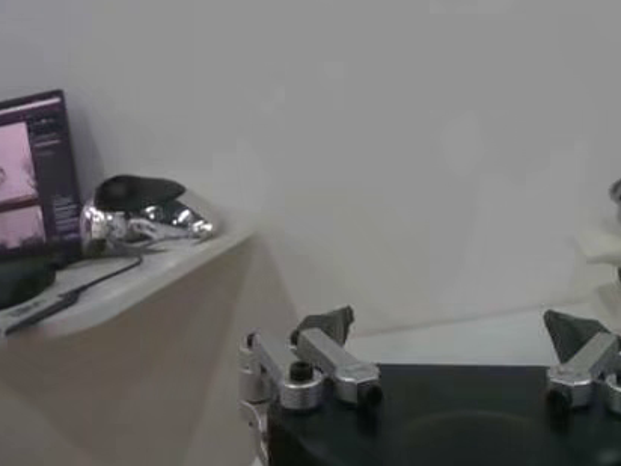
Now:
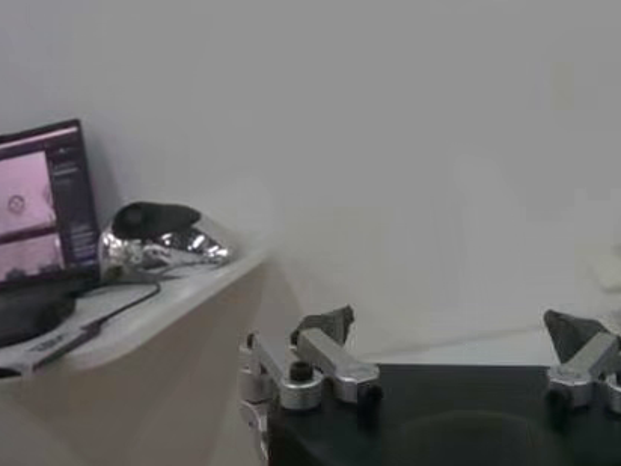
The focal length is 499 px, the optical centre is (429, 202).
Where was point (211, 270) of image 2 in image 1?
[195, 244]
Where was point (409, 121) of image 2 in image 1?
[398, 98]
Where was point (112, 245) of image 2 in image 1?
[94, 218]
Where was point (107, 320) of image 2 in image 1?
[86, 289]
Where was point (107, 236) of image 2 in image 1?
[89, 209]
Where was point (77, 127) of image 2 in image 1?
[60, 98]
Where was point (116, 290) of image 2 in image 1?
[98, 262]
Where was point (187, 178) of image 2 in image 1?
[173, 153]
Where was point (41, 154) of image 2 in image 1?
[22, 125]
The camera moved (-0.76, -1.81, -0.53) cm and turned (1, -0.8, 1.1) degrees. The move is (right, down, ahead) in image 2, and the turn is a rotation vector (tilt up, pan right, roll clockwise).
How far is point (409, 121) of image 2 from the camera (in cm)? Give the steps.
Same point in image 1: (398, 98)
Lens distortion: small
With the camera's turn undone = (398, 98) rotated by (-1, 0.8, -1.1) degrees = (403, 108)
Disparity in y = 108 - 121 = -13 px
Pixels from centre = 108 - 202 = -94 px
Depth = (focal length * move down - pixels from centre * move ahead) / disparity = (499 * (-1.81) - (-94) * (-0.53)) / (-13) = (-903.19 - 49.82) / (-13) = -953.01 / (-13) = 73.3 cm
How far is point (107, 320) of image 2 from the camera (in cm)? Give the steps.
Same point in image 1: (86, 289)
Lens distortion: small
With the camera's turn undone = (86, 289) rotated by (-1, 0.8, -1.1) degrees = (97, 304)
Disparity in y = 304 - 320 = -16 px
Pixels from centre = 304 - 202 = 102 px
Depth = (focal length * move down - pixels from centre * move ahead) / disparity = (499 * (-1.81) - 102 * (-0.53)) / (-16) = (-903.19 - (-54.06)) / (-16) = -849.13 / (-16) = 53.1 cm
